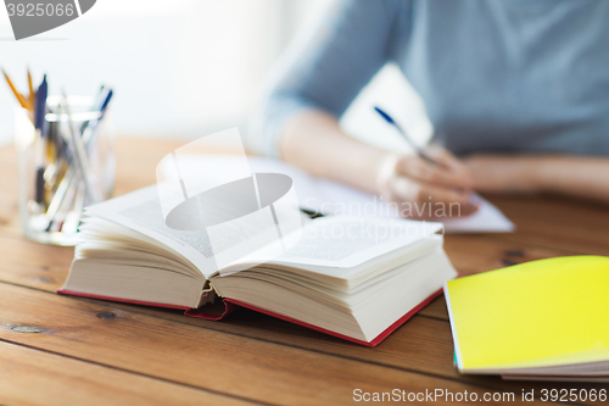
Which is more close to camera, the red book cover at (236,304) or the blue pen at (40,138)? the red book cover
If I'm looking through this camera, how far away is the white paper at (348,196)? 76.9 centimetres
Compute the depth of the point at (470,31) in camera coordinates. 88.8 centimetres
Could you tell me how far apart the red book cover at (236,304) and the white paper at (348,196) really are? 28.4 centimetres
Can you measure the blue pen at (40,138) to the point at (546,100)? 55.2 centimetres
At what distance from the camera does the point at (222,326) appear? 51.2 centimetres
